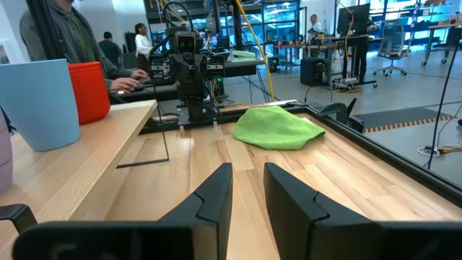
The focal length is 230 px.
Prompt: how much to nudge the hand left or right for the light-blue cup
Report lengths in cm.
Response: Left: 22.3 cm

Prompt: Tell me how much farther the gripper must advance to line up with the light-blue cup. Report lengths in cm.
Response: 15.5 cm

